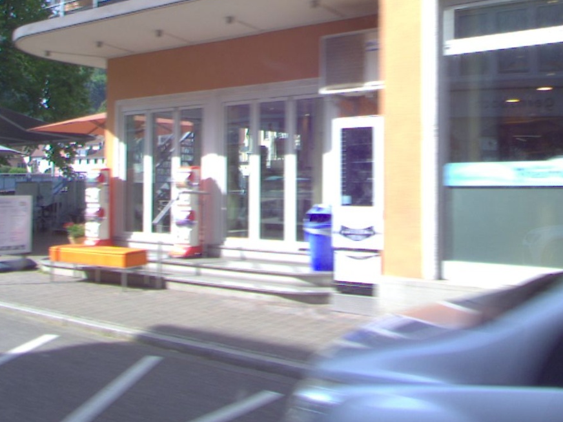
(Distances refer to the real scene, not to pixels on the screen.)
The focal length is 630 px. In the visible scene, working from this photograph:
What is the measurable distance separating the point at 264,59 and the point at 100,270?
12.1ft

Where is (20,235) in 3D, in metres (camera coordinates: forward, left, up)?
(10.85, 4.25, -0.36)

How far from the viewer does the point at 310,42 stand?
8.17 metres

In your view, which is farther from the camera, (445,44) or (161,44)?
(161,44)

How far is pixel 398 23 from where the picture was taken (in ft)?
19.2

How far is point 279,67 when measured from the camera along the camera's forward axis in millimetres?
8503

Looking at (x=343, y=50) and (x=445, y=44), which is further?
(x=343, y=50)

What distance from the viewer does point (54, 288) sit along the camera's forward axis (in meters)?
8.68

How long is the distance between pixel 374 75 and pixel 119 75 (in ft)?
17.1

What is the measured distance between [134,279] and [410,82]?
496cm

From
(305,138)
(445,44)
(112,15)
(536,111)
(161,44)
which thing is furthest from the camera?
(305,138)

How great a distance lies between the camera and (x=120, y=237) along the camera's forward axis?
34.9ft

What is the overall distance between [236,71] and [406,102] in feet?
12.4

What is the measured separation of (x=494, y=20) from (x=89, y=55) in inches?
274

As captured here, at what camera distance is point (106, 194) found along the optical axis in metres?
10.5

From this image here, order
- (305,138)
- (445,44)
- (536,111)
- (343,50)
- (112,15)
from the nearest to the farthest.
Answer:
(445,44) < (343,50) < (112,15) < (536,111) < (305,138)

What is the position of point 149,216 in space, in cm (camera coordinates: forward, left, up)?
(1025, 207, -7)

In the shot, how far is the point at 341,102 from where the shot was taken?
7933 millimetres

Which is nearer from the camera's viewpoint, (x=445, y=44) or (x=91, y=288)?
(x=445, y=44)

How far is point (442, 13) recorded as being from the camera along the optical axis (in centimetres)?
567

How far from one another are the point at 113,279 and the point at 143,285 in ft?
2.19

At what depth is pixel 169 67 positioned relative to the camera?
9838 mm

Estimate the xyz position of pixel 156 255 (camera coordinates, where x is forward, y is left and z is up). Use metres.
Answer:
(9.65, 1.83, -0.62)
